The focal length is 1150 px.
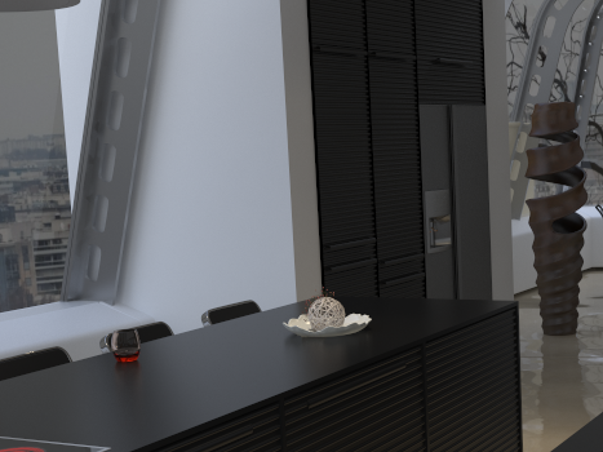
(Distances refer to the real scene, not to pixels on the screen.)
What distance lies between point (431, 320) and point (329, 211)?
1955 millimetres

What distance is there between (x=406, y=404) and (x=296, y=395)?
0.73 meters

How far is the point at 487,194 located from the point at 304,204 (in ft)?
7.67

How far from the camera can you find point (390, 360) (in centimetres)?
391

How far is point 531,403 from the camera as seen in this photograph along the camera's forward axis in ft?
21.8

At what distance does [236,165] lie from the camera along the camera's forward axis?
6.22m

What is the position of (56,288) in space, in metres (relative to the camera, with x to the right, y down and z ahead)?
(-1.40, 0.36, 6.72)

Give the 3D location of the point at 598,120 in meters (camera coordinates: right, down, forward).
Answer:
(3.44, -1.23, 13.11)

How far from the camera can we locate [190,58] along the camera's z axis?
633 centimetres

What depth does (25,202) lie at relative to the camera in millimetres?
6338

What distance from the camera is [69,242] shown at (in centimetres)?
671

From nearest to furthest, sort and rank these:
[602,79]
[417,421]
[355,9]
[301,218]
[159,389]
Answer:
1. [159,389]
2. [417,421]
3. [301,218]
4. [355,9]
5. [602,79]

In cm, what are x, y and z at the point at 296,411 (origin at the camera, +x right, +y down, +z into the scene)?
(-2, 55, 341)

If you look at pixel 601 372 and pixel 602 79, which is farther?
pixel 602 79

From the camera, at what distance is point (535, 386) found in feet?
23.3

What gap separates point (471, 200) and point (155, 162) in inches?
94.7

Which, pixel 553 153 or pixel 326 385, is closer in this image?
pixel 326 385

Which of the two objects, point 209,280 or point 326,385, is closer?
point 326,385

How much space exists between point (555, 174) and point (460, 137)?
171 cm

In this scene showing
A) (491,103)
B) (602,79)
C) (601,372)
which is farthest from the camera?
(602,79)

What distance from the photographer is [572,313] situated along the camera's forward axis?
8884 mm

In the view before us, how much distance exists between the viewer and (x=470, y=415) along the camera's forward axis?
451cm

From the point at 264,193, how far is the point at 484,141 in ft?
8.07
